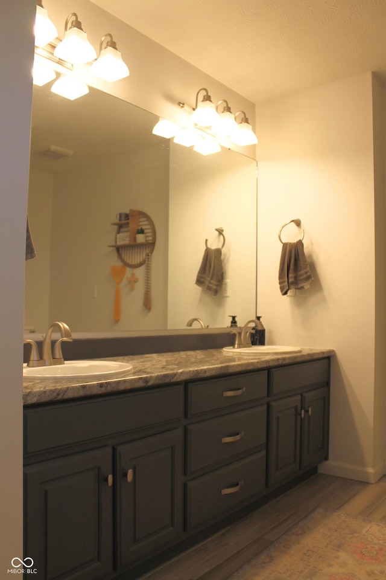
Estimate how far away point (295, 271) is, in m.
3.070
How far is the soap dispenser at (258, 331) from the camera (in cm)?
320.9
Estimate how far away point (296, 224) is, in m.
3.166
